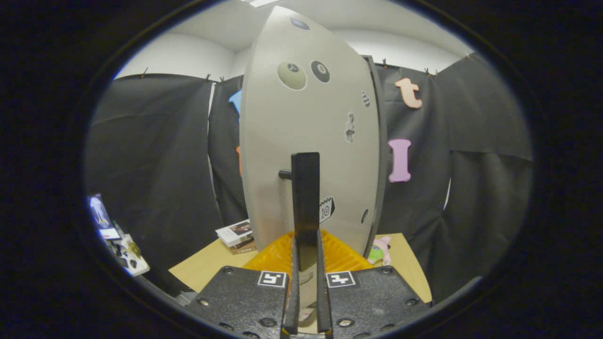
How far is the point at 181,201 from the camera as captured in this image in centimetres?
82.2

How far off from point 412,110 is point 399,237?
99.2 centimetres

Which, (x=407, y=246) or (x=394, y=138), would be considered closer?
(x=407, y=246)

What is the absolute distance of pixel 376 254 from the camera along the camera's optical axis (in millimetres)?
528

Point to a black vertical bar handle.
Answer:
(305,197)

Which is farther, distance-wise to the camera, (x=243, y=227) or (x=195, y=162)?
(x=195, y=162)

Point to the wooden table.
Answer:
[202,270]

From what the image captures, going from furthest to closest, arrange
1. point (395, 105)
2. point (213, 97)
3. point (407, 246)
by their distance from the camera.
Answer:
point (213, 97), point (395, 105), point (407, 246)

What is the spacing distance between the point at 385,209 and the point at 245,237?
36.27 inches

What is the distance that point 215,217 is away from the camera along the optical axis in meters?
1.058

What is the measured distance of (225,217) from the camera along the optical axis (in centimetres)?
110.9

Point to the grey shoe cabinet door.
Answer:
(306, 122)

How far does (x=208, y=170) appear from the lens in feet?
3.423

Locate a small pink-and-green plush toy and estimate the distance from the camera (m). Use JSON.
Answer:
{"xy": [380, 249], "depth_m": 0.538}

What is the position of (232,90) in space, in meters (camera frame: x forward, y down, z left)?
(1.010, -0.799, 0.637)

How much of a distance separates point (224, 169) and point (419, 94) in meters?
1.636

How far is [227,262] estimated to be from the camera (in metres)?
0.580

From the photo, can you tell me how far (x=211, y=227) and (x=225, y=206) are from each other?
26.5cm

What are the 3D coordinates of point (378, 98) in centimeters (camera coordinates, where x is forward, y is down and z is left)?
(36.1, -24.7, -21.4)

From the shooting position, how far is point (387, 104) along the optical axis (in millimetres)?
827

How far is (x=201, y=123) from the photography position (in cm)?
96.2
